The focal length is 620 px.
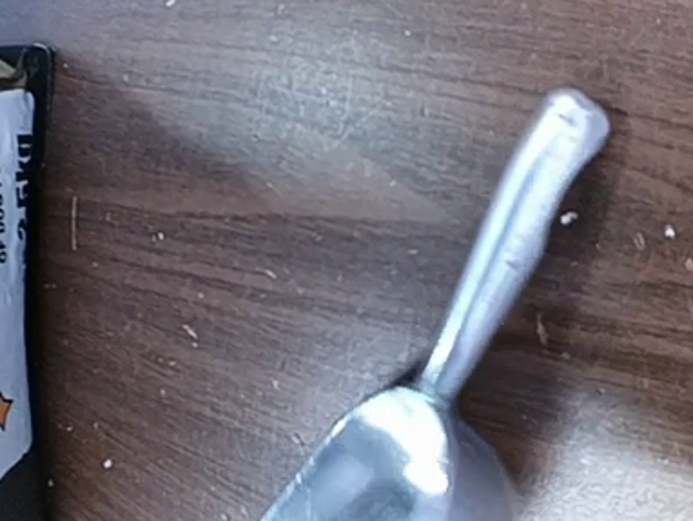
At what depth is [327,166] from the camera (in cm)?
14.9

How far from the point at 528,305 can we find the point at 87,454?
0.577 ft

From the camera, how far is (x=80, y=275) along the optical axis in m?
0.203

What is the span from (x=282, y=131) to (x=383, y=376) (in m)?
0.066

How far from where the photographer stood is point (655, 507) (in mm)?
118

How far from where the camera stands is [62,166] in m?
0.203

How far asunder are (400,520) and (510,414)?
3.6 centimetres

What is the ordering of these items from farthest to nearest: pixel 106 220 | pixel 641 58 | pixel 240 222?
pixel 106 220, pixel 240 222, pixel 641 58

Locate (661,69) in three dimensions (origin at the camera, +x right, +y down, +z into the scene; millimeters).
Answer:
(63, -39, 109)

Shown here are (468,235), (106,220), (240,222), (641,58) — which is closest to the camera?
(641,58)

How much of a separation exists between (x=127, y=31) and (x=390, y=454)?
15.0cm

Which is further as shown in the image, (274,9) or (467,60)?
(274,9)

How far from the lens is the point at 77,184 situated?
0.199 m

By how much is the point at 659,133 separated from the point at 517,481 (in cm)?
8.4

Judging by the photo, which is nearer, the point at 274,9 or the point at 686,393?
the point at 686,393

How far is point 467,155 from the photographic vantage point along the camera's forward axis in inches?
5.19

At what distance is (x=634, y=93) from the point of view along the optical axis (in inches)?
4.43

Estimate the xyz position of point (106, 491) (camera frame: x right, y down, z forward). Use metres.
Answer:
(-0.093, 0.088, 0.213)

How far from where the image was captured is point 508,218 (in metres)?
0.125

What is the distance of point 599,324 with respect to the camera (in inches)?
4.78

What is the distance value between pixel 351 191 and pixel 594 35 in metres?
0.067

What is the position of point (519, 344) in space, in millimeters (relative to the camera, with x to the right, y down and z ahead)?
(38, 18, 130)

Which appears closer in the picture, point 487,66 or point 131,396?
point 487,66
